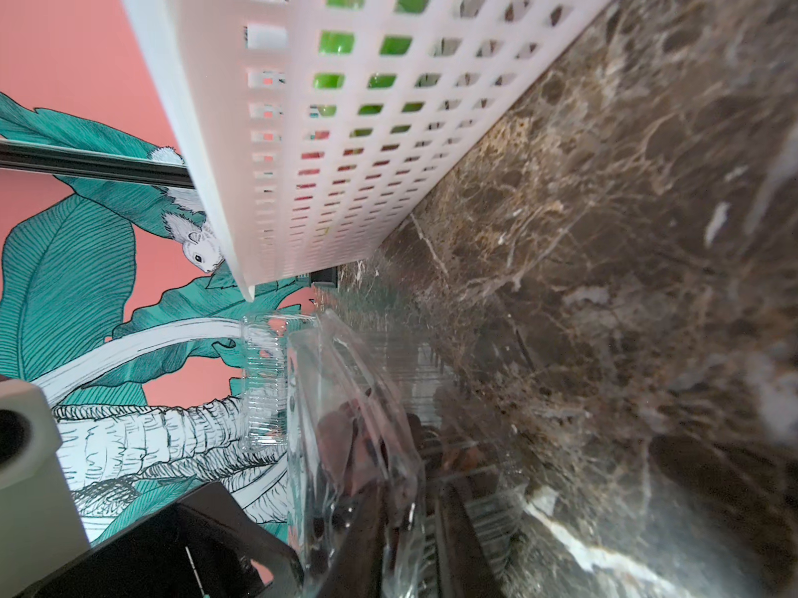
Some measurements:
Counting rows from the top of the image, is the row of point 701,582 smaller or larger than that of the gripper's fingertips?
larger
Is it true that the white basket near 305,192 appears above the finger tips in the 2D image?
yes
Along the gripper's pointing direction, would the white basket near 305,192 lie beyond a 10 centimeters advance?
no
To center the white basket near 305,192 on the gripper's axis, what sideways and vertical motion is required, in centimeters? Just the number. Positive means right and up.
(-4.0, 6.7)
